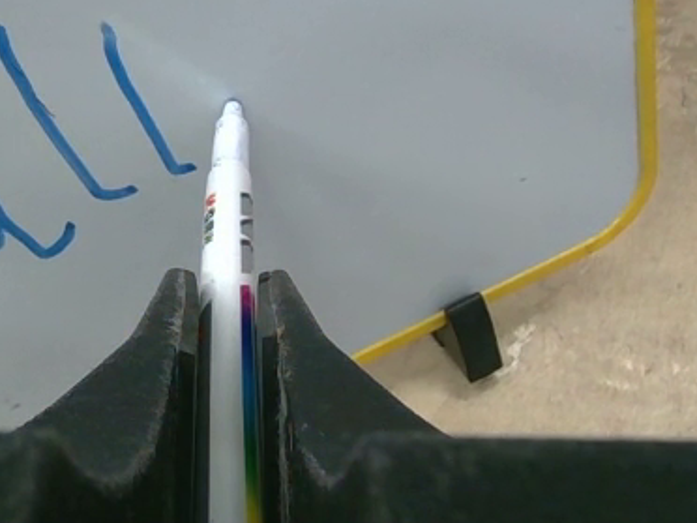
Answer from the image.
Let me know the depth of pixel <469, 396>. A rough figure will do. 11 inches
Find the depth of pixel <504, 14>. A rough figure will do. 8 inches
the depth at the white marker located at <227, 210>? A rough figure will do. 6 inches
closest to cam between pixel <223, 276> and pixel <190, 147>? Pixel <223, 276>
